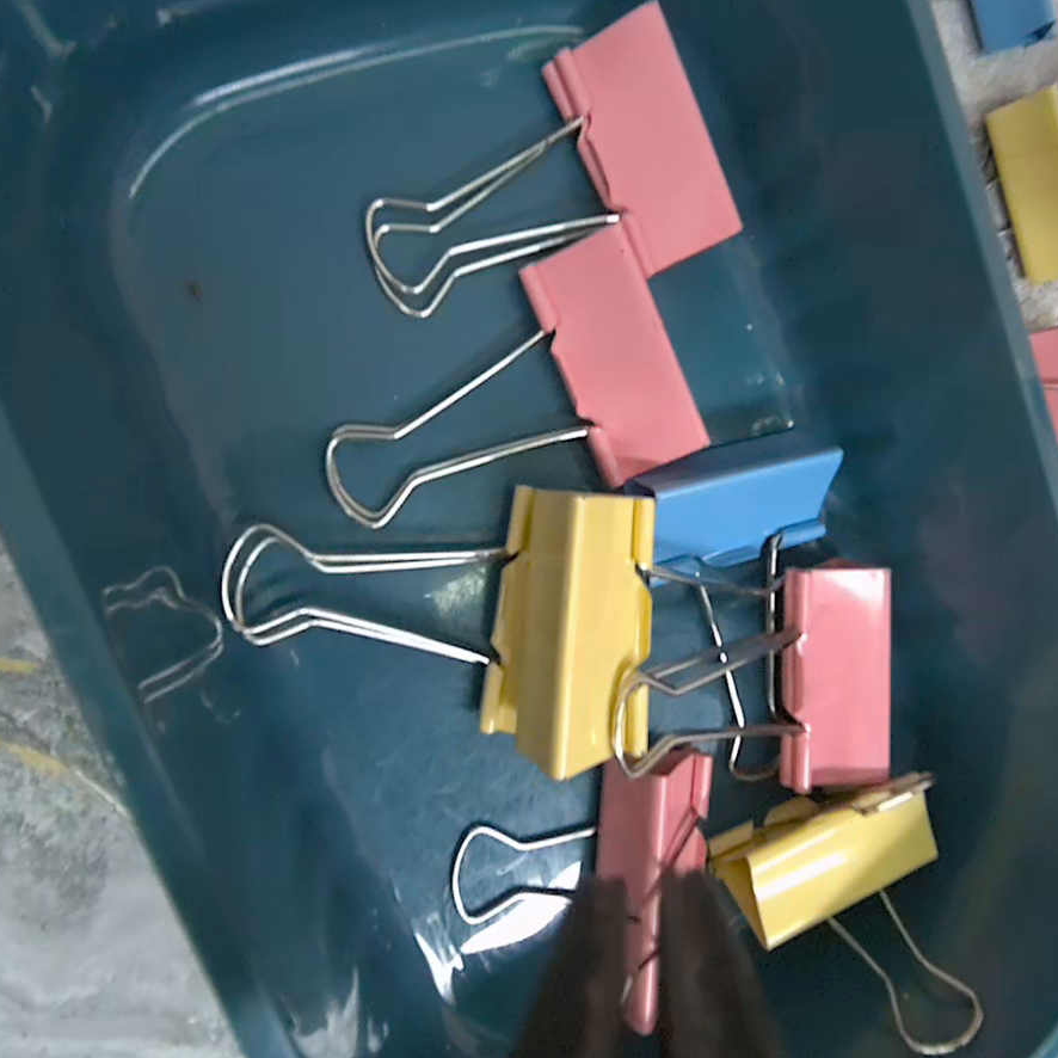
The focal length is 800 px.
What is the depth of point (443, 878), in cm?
17.1
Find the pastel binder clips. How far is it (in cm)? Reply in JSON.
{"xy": [569, 628], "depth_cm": 15.2}
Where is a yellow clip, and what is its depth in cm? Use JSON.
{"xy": [831, 861], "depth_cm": 18.5}
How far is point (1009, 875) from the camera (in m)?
0.19
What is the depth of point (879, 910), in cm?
20.0
